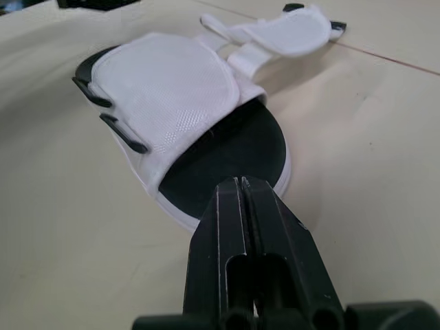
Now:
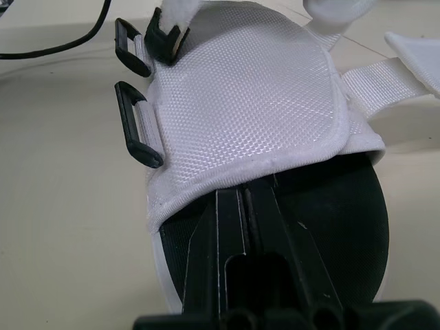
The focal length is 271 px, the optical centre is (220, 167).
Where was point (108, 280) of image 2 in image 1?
[118, 213]
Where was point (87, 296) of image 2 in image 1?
[110, 222]
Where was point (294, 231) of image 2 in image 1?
on the gripper
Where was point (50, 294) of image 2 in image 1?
[90, 228]
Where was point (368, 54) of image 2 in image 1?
hidden
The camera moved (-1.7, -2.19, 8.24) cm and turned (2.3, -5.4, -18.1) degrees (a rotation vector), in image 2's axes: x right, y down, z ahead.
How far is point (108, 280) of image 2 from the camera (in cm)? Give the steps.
Match in image 1: (118, 213)
Lens distortion: small
Without the rotation = (118, 213) rotated by (-2.3, 5.4, 18.1) degrees = (135, 193)
Disparity in y = 193 - 280 = -87 px
Pixels from centre = 193 - 167 = 26 px
Depth = (focal length * move down - pixels from centre * move ahead) / disparity = (271 * (-2.19) - 26 * 8.24) / (-87) = (-593.49 - 214.24) / (-87) = -807.73 / (-87) = 9.3 cm
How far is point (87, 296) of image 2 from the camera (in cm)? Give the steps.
Match in image 1: (110, 222)
Lens distortion: small
Without the rotation = (110, 222) rotated by (-2.3, 5.4, 18.1) degrees = (125, 199)
Disparity in y = 199 - 296 = -97 px
Pixels from centre = 199 - 167 = 32 px
Depth = (focal length * move down - pixels from centre * move ahead) / disparity = (271 * (-2.19) - 32 * 8.24) / (-97) = (-593.49 - 263.68) / (-97) = -857.17 / (-97) = 8.8 cm
